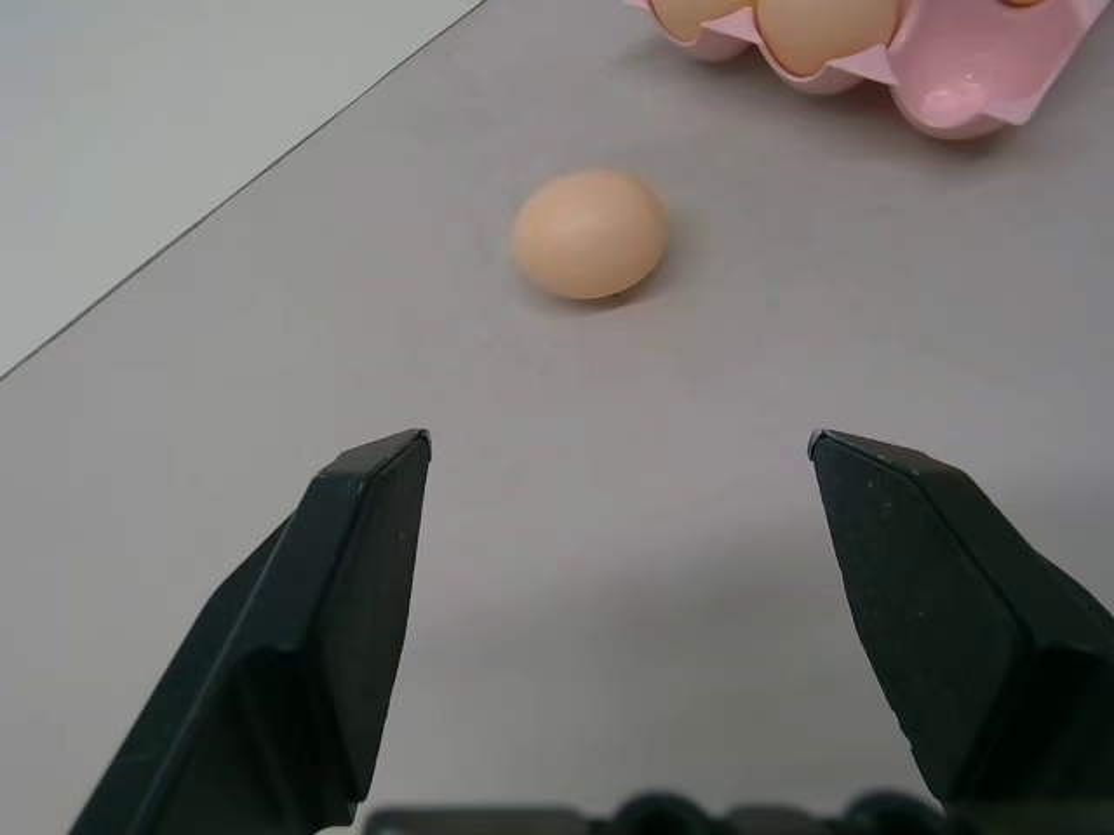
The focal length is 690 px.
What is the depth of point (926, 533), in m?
0.07
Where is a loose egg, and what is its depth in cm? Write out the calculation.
Location: (592, 232)
Endpoints: (510, 234), (667, 234)
Apparent size = 667 - 510 = 157 px
Real size: about 4.7 cm
Depth = focal length * real size / apparent size = 690 * 4.7 / 157 = 20.7 cm
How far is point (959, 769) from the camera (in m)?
0.07
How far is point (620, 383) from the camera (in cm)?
20.6
